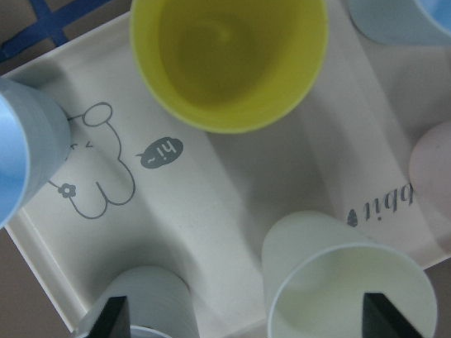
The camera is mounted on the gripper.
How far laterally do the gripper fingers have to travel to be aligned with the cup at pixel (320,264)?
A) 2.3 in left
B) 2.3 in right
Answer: B
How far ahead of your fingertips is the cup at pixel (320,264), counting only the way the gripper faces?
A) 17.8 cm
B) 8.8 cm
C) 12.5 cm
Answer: B
